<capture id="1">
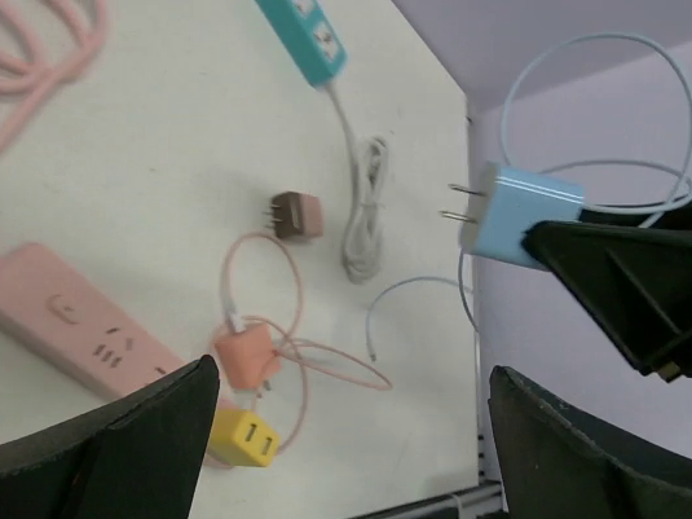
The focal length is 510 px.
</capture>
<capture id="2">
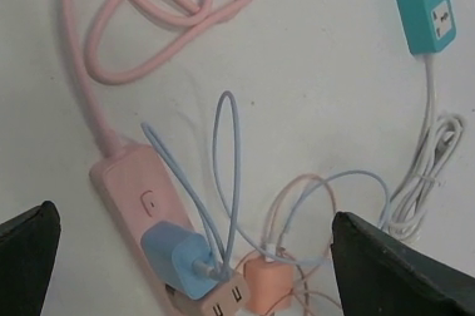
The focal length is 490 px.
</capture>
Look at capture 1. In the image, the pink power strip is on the left.
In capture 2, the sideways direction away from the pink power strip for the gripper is right.
